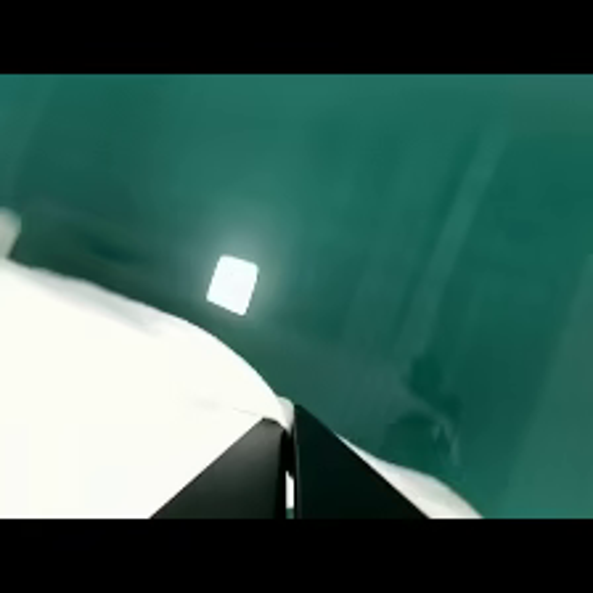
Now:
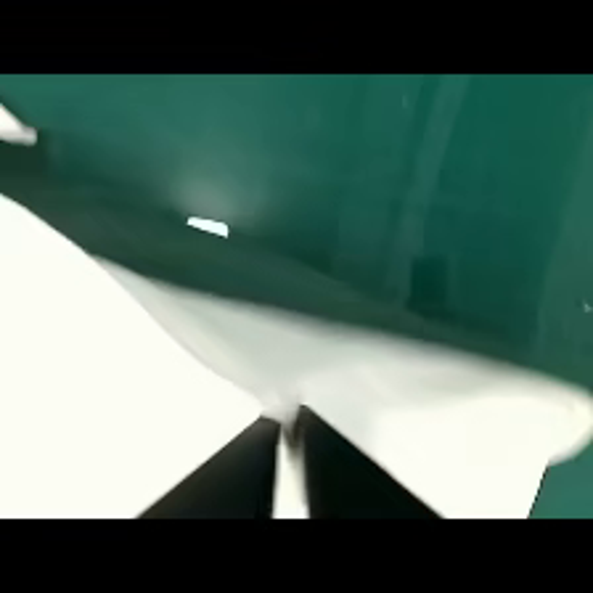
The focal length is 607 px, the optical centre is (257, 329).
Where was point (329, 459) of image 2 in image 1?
on the gripper
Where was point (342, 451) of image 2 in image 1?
on the gripper
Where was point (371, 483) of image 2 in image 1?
on the gripper
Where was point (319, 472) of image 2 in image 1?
on the gripper
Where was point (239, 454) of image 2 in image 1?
on the gripper
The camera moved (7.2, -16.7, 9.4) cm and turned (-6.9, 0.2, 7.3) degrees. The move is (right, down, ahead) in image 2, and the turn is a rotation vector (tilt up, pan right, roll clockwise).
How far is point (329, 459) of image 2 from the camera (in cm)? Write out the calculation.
In image 1: it moves with the camera, so can't triangulate
Depth by eye ≈ 12.8 cm
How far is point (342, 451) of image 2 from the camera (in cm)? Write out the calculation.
In image 1: it moves with the camera, so can't triangulate
Depth by eye ≈ 13.3 cm
